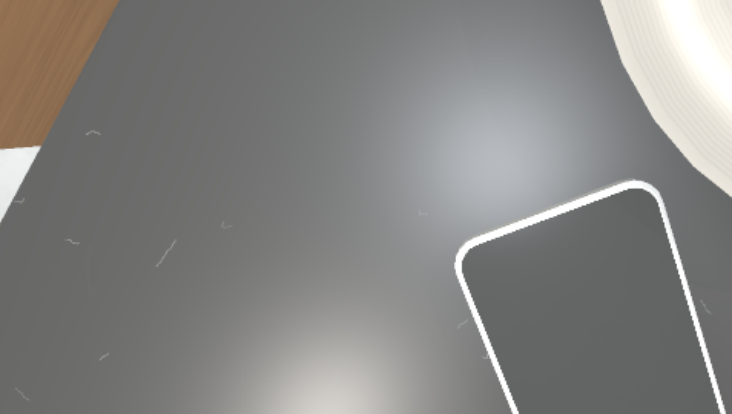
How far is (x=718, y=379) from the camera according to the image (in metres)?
0.171

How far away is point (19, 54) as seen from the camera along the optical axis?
0.672m

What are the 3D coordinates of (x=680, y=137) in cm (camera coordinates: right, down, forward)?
(8.7, -2.0, 14.3)

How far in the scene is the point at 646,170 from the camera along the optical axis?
166mm

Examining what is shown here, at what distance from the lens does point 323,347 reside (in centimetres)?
19.7

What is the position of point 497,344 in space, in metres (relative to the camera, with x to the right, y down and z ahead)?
(0.044, 0.046, 0.176)

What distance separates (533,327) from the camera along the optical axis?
173 millimetres

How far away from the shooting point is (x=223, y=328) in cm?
20.3

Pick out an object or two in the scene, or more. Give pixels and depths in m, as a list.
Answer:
- phone [611,373]: 0.170 m

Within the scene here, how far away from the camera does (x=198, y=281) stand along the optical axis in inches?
7.91

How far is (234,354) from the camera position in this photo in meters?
0.204
